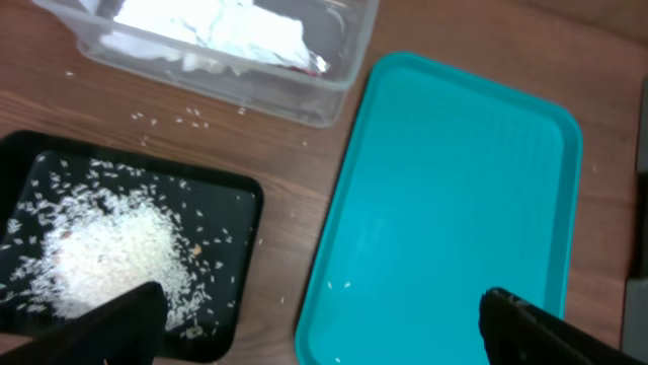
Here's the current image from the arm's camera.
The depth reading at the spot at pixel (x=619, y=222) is 44.5 cm.
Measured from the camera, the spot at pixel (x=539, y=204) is 43.3 cm away.
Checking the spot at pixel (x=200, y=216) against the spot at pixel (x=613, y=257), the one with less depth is the spot at pixel (x=200, y=216).
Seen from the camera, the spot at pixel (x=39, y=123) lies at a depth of 36.8 cm.
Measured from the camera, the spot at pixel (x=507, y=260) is 41.1 cm away.
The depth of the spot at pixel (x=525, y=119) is 45.4 cm.
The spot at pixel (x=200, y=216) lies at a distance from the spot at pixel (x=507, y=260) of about 37.7 cm.
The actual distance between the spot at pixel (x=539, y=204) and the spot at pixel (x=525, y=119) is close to 11.9 cm.
